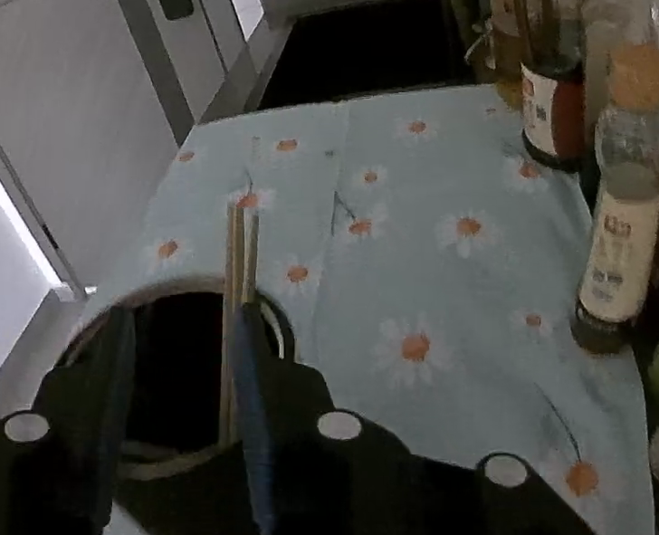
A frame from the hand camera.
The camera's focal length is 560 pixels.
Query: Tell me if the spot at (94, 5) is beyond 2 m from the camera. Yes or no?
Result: No
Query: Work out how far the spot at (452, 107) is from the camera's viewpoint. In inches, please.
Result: The depth is 24.6 in.
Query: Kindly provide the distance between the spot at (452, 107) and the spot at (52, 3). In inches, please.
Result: Straight line: 41.1 in.
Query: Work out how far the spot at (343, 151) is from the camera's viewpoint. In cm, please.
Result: About 60.4 cm from the camera.
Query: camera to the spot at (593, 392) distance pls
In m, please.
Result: Roughly 0.335 m.
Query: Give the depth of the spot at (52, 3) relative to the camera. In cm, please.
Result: That's 111.1 cm.
